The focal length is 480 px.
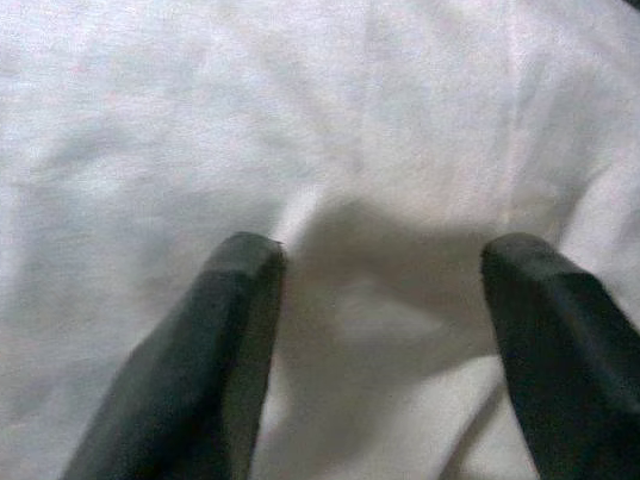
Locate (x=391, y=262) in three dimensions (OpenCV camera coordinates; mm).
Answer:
(16, 5, 110)

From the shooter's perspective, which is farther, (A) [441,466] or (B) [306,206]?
(A) [441,466]

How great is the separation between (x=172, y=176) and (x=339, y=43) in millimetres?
47

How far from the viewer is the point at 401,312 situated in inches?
4.61

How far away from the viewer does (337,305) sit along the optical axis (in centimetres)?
11.3

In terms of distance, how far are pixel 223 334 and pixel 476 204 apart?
0.219ft

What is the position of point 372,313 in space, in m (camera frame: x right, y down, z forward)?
(0.013, 0.018, 0.116)

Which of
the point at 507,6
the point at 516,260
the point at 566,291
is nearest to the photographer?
the point at 566,291

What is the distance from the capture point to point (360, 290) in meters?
0.113

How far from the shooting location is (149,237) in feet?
0.331

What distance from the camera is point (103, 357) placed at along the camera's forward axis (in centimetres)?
10.6

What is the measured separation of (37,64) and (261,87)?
1.75 inches

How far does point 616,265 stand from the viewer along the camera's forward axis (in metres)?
0.116

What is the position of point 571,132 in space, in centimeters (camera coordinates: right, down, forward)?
(6.0, -2.6, 11.2)

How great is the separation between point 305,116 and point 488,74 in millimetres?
44

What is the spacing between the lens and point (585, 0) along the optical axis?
0.134 meters

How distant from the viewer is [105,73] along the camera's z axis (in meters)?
0.098

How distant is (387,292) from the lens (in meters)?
0.115

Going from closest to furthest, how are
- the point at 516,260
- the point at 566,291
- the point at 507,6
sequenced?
the point at 566,291 < the point at 516,260 < the point at 507,6

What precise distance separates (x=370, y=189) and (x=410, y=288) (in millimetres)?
27

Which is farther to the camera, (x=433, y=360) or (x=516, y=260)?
(x=433, y=360)
